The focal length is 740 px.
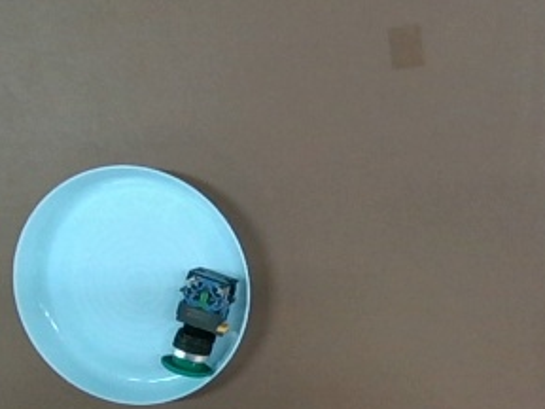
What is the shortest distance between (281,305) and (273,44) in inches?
7.69

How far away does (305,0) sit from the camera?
0.56 meters

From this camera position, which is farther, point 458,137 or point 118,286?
point 118,286

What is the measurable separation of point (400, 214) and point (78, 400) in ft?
0.99

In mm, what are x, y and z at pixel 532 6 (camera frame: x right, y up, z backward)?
(185, 141, -518)

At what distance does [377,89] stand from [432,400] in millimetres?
240

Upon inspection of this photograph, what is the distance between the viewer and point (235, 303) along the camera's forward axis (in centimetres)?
56.9

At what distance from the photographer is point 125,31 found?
0.59 m

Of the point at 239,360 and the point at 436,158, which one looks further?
the point at 239,360

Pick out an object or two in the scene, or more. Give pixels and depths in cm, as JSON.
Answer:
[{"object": "blue-green switch", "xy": [199, 322], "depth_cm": 55.5}]

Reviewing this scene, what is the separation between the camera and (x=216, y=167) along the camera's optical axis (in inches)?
22.77

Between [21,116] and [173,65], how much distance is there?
0.13 m

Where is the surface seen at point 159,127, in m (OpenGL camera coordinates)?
(-0.082, 0.056, -0.587)

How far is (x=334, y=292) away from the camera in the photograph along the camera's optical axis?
0.56 metres

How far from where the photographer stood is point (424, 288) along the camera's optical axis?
0.55m

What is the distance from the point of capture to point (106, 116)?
23.45 inches

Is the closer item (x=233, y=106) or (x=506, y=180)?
(x=506, y=180)

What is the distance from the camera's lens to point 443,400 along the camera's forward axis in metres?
0.55
